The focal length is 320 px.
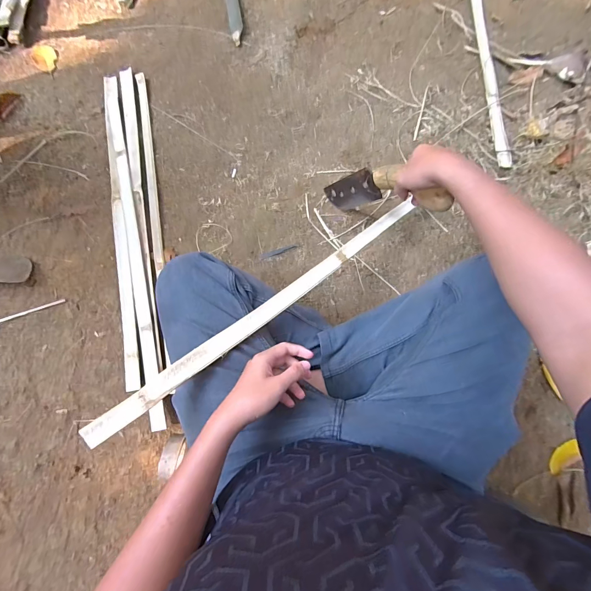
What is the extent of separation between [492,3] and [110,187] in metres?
1.244

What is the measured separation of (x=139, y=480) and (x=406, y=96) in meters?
1.165

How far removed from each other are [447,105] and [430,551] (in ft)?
3.300

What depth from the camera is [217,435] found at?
386 mm

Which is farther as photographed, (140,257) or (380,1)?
(380,1)

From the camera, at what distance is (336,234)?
0.815 m

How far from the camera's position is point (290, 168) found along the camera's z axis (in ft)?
2.851

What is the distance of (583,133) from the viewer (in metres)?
0.748

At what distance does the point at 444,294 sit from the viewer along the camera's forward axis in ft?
1.715

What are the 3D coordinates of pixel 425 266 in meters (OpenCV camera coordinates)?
(0.315, -0.071, 0.788)

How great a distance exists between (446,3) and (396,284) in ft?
3.008

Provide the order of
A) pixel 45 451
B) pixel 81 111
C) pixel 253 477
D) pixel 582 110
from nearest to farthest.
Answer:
pixel 253 477 → pixel 45 451 → pixel 582 110 → pixel 81 111

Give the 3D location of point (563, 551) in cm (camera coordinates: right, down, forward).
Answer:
(16.4, 15.7, 19.9)

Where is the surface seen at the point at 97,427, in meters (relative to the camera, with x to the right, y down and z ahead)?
(-0.260, 0.173, 0.426)

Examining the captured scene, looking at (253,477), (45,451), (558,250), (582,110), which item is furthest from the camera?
(582,110)

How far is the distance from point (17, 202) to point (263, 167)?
26.86 inches

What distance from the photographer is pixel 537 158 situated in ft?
2.617

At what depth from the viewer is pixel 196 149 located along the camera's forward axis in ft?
2.950

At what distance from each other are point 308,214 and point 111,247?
0.518 metres

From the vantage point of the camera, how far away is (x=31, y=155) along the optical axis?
3.027 ft

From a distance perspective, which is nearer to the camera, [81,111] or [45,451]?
[45,451]

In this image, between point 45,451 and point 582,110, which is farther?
point 582,110

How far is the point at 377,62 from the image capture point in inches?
37.16
